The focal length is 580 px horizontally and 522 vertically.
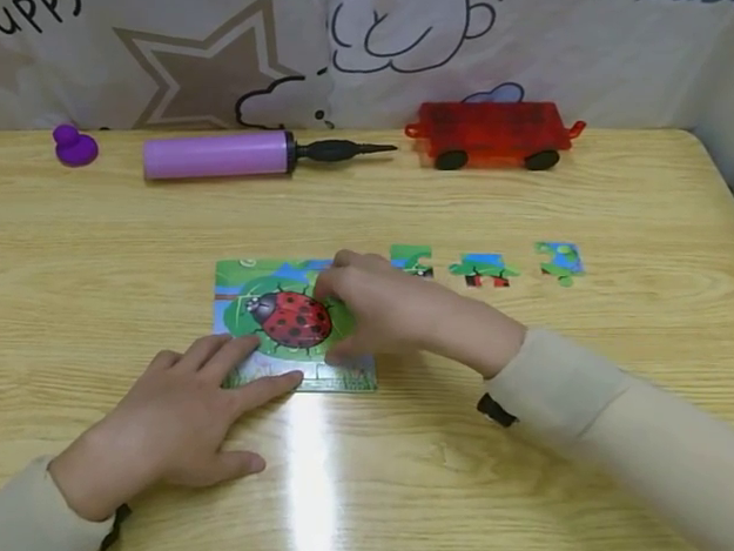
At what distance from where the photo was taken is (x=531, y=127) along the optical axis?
2.320ft

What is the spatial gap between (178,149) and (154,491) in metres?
0.37

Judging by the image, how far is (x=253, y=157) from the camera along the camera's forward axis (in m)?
0.61

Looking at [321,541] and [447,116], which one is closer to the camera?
[321,541]

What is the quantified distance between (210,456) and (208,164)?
345 millimetres

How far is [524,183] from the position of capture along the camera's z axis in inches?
27.31

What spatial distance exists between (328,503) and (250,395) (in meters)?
0.11

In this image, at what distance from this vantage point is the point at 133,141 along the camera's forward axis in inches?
25.91

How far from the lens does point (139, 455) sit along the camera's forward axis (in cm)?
35.8

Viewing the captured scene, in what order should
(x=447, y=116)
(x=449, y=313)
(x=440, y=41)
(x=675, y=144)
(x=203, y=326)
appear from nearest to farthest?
(x=449, y=313), (x=203, y=326), (x=440, y=41), (x=447, y=116), (x=675, y=144)

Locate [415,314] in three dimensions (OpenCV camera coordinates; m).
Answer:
(0.034, 0.031, 0.448)

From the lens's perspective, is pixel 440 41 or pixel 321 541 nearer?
pixel 321 541

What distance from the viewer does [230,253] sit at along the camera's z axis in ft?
1.92

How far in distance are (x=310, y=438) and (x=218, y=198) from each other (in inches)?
11.88

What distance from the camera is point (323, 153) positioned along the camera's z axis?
2.146ft

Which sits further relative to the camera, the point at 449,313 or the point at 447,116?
the point at 447,116

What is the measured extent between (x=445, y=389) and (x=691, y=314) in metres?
0.26

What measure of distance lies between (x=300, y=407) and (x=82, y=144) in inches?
16.17

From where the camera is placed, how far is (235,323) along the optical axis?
0.54 meters

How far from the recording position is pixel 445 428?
0.53m

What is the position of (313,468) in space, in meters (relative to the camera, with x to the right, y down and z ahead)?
(-0.045, 0.176, 0.486)

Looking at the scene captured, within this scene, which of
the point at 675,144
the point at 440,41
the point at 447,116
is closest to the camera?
the point at 440,41

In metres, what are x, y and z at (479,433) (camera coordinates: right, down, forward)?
(0.090, 0.147, 0.529)
